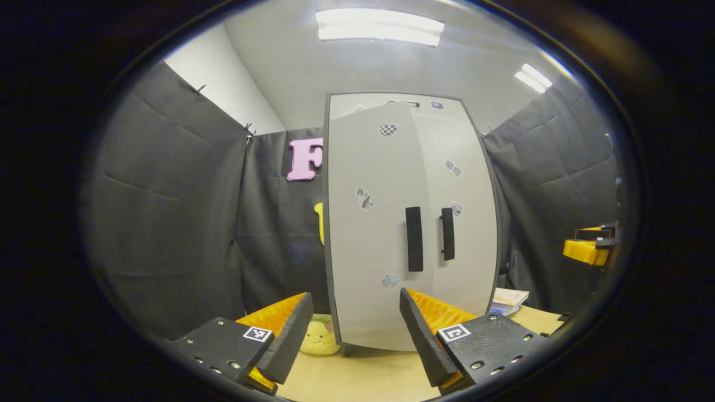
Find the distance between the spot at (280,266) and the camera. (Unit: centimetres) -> It's 108.1 cm away.
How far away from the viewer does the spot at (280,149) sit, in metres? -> About 1.354 m.
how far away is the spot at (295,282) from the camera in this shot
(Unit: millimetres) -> The depth is 1065 mm.
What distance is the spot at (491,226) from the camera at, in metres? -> The spot at (491,226) sits about 0.515 m away.
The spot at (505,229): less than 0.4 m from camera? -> No.
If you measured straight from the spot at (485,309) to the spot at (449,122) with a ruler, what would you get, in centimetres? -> 89.1 cm
